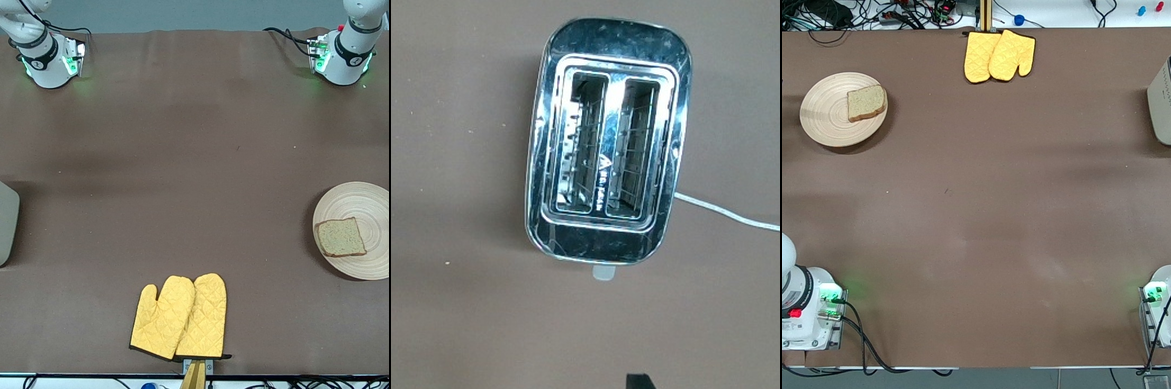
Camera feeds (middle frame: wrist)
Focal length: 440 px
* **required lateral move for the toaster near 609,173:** right
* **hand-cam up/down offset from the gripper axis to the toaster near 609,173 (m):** up: 0.078
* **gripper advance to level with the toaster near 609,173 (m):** 0.293
